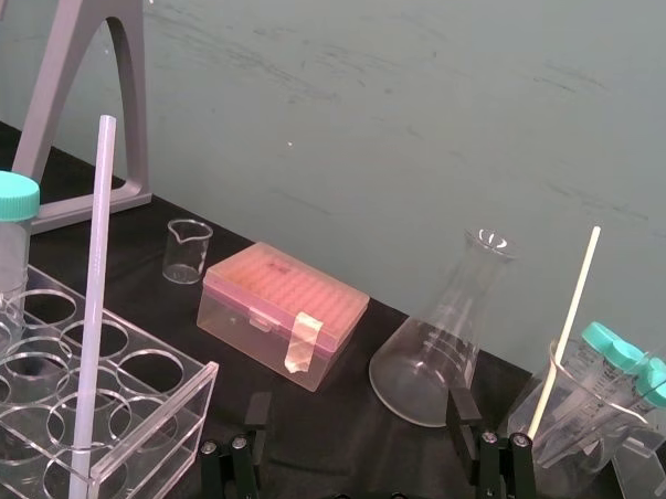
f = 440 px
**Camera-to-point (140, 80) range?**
about 42.8 cm

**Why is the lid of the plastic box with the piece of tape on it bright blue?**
It isn't blue; the lid is pink.

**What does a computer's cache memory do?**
It keeps frequently used data close to the processor so it can be reached more quickly.

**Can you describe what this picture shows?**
A robot gripper faces a black tabletop holding lab items, including a conical glass flask, a small beaker, a pink-lidded box, a clear rack and tubes with teal caps, in front of a grey-green wall.

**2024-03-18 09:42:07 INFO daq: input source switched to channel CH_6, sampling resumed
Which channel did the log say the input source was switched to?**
The input source was switched to channel CH_6.

